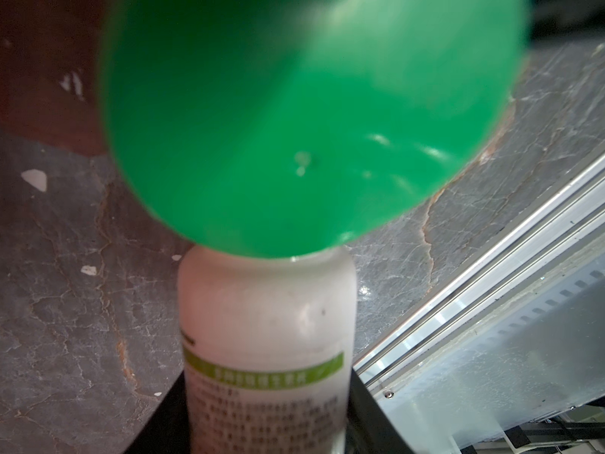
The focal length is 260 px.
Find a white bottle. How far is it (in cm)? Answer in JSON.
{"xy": [267, 314], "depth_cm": 5.4}
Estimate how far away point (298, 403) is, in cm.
5.7
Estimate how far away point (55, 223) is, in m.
0.11
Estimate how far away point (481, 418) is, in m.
0.42
